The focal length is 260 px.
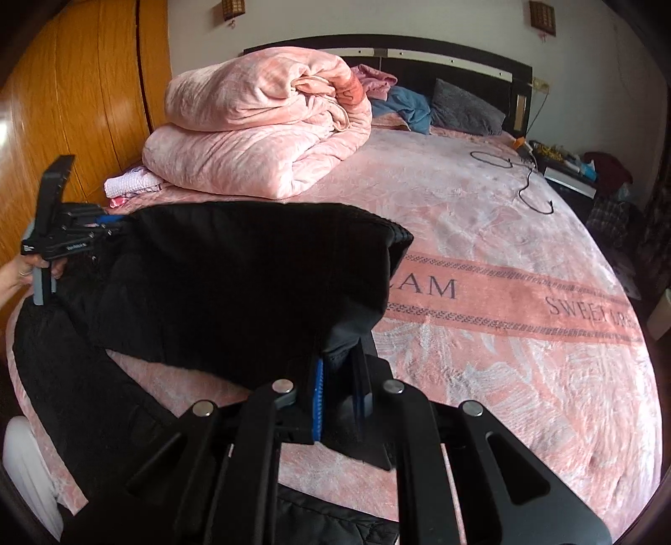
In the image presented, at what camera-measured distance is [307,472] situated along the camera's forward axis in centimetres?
18.8

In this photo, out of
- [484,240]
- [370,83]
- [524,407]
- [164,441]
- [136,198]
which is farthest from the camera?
[370,83]

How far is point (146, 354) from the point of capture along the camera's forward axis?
22.9cm

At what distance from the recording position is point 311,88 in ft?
1.719

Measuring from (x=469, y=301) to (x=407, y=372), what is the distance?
14.8 centimetres

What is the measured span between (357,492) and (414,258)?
335 millimetres

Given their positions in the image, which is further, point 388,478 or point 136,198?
point 136,198

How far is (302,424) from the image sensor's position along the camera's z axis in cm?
6.2

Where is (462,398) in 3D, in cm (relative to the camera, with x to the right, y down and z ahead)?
(13.7, 13.5, 23.2)

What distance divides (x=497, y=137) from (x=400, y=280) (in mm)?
1217

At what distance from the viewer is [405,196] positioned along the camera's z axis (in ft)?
1.806

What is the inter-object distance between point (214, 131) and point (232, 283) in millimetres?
588

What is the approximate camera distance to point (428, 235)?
0.441 m

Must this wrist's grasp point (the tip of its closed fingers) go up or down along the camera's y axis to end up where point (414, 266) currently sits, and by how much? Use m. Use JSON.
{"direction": "up", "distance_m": 0.049}

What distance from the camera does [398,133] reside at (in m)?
1.017

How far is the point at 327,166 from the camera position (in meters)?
0.638

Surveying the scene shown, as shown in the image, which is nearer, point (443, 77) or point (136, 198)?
point (136, 198)

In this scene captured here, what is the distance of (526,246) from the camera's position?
0.418 metres

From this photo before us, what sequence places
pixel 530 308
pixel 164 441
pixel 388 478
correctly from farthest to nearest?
1. pixel 530 308
2. pixel 388 478
3. pixel 164 441

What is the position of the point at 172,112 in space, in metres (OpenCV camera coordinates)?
(-0.514, -0.509, 0.558)

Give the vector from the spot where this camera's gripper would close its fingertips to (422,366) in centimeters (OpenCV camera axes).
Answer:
(9.6, 6.7, 13.7)

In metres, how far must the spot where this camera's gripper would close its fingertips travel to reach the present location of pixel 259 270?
0.069

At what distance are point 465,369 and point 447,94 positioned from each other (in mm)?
1458

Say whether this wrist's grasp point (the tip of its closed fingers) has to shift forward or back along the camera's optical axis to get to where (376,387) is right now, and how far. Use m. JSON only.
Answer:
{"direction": "back", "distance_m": 0.054}

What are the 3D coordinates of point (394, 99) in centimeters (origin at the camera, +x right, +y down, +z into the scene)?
(28.6, -87.5, 104.4)

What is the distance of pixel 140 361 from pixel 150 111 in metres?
2.295

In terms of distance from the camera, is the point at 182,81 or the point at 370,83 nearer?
the point at 182,81
